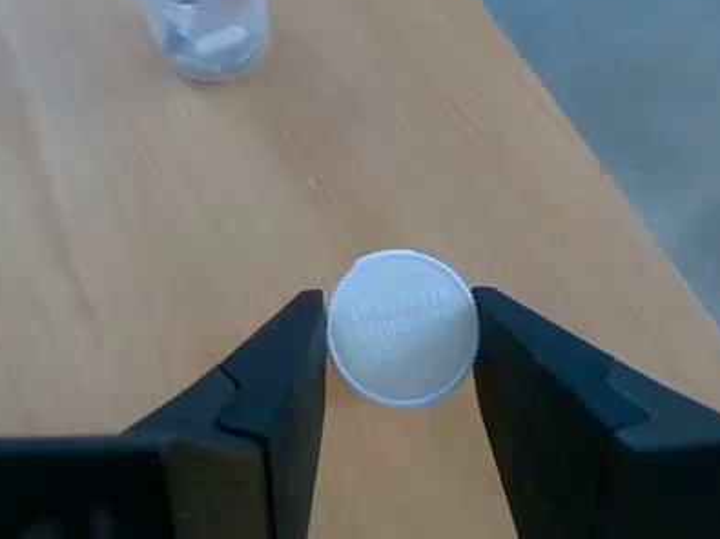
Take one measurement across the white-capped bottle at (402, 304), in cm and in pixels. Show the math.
Physical size ~ 2.5 cm
Edge pixels: (402, 250), (402, 406)
Apparent size = 406 - 250 = 156 px
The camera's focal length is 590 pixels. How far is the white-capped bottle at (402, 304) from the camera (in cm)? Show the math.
Distance from the camera = focal length * physical size / apparent size = 590 * 2.5 / 156 = 9.5 cm
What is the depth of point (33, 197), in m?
0.160
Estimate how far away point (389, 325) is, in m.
0.097
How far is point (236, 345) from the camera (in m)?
0.152
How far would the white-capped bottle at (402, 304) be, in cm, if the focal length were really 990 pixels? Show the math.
Distance from the camera = focal length * physical size / apparent size = 990 * 2.5 / 156 = 15.9 cm
